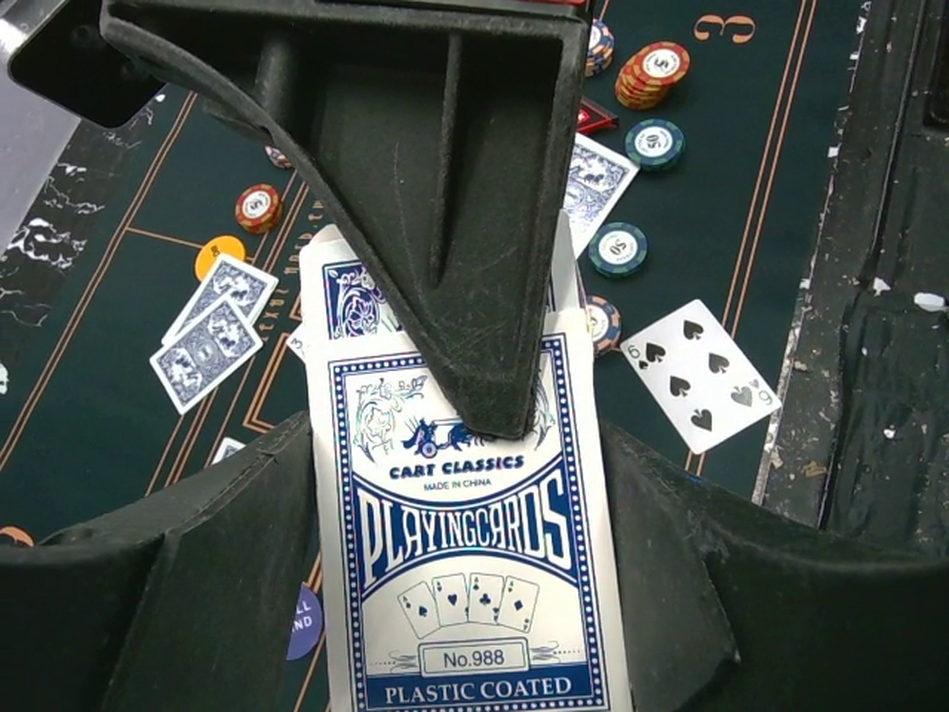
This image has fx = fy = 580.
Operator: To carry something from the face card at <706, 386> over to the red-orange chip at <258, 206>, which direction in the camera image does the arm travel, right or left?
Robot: left
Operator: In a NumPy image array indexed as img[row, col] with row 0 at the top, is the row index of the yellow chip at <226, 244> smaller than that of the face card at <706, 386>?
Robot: yes
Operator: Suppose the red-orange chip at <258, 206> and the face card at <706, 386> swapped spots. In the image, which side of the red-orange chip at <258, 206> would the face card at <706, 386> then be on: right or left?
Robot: left
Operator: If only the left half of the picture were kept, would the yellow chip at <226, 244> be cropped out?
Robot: no
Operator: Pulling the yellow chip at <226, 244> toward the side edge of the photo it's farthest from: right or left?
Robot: right
